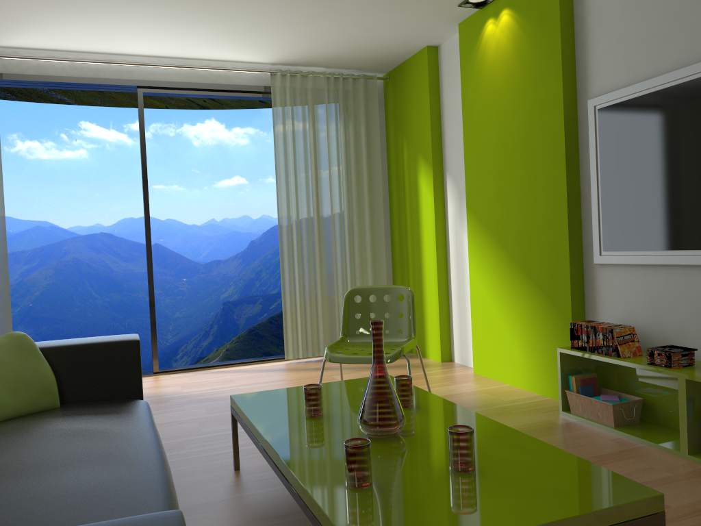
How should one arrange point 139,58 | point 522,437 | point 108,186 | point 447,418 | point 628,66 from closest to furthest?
point 522,437
point 447,418
point 628,66
point 139,58
point 108,186

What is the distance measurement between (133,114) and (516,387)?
30.0 feet

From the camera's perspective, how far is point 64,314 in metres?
10.4

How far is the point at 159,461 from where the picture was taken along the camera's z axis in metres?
1.96

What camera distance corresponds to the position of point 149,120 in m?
11.0

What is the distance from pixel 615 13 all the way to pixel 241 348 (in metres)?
9.37

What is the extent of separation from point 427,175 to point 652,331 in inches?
96.0

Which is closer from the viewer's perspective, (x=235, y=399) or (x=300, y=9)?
(x=235, y=399)

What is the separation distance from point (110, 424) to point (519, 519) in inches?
62.4

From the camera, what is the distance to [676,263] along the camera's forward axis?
2.97m

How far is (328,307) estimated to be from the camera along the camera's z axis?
554cm

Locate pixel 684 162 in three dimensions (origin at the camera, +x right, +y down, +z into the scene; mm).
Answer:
(1593, -478, 2892)

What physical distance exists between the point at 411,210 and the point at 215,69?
2075 millimetres

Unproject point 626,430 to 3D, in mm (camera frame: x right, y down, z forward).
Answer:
(1380, 838, 3041)

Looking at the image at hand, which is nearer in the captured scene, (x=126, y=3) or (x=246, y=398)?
(x=246, y=398)

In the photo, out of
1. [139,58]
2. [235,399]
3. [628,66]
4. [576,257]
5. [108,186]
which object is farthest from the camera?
[108,186]

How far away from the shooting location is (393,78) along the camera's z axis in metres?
5.65

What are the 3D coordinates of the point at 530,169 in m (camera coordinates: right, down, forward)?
(1.14, -0.59, 3.86)

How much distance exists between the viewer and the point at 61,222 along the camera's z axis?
409 inches

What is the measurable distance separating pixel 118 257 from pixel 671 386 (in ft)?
31.7

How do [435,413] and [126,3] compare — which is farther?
[126,3]

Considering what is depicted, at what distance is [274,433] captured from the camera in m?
2.19

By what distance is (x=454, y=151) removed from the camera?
4.90 m
